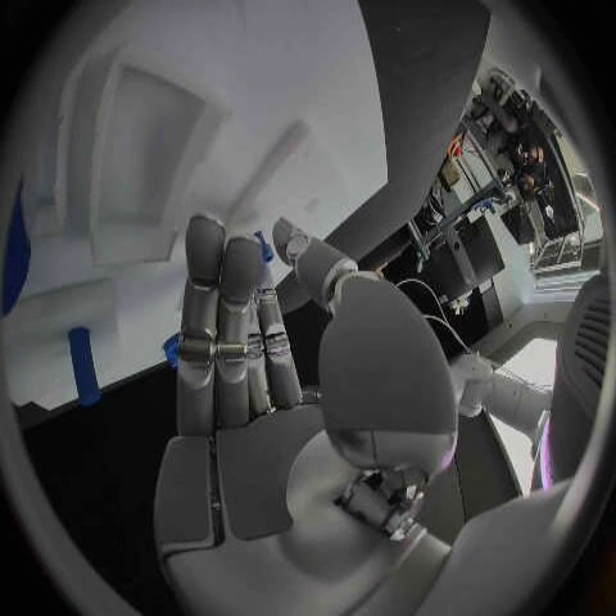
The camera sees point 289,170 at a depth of 0.097 metres.
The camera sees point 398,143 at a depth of 0.129 metres.
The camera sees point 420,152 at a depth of 0.158 metres.
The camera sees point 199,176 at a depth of 0.067 metres.
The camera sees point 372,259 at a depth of 1.236 metres.
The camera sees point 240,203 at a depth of 0.098 metres.
